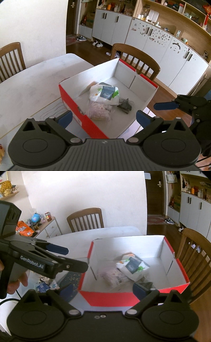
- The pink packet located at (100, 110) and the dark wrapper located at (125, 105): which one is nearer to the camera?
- the pink packet
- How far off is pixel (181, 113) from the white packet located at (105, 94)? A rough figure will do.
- about 184 centimetres
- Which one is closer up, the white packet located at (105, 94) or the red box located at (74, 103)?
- the red box
